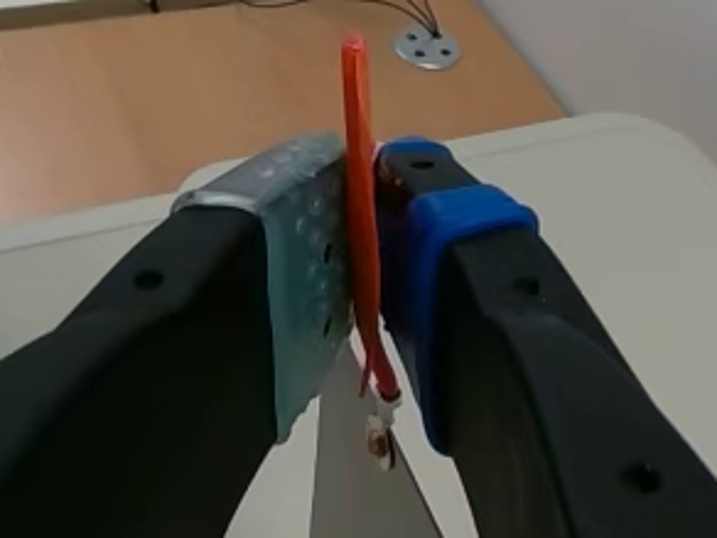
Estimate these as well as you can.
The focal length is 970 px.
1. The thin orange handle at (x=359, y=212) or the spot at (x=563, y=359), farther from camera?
the thin orange handle at (x=359, y=212)
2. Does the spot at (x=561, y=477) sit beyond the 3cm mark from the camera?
yes
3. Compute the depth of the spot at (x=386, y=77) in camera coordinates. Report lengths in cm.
about 98.4cm
